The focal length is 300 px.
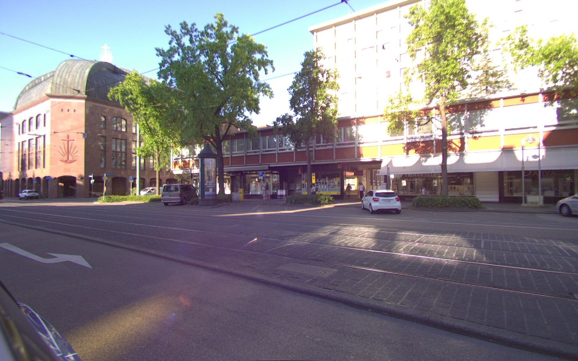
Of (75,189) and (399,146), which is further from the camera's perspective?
(75,189)

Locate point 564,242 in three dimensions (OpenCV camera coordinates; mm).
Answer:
(6788, 1489, 7296)

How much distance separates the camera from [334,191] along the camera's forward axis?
31593mm

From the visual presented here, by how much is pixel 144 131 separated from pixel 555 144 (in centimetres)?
3864

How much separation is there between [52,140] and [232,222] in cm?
5077

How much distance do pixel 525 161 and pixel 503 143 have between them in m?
2.01

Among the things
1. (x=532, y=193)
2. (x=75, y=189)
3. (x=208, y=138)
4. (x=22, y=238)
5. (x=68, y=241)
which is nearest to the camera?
(x=68, y=241)

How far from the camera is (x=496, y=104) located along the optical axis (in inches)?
881

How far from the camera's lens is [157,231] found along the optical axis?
32.2 feet

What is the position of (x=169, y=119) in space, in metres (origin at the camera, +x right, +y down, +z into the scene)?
(-11.80, -5.99, 30.73)

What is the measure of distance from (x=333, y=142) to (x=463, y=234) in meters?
17.7

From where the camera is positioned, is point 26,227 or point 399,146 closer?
point 26,227

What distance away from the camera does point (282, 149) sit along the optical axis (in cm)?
3285

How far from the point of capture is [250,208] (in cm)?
2411

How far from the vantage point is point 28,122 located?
180ft

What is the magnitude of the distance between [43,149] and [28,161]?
7.53 metres

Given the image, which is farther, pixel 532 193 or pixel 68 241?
pixel 532 193

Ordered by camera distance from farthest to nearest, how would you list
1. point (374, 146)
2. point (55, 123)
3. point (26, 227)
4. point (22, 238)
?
point (55, 123) > point (374, 146) > point (26, 227) > point (22, 238)

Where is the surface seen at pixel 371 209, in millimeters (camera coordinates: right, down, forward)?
(5374, 1782, 18598)

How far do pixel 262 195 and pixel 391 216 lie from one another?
16.8m

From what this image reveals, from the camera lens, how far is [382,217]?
16089 millimetres

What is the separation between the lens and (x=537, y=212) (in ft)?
55.1

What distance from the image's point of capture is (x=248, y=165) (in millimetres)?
35077
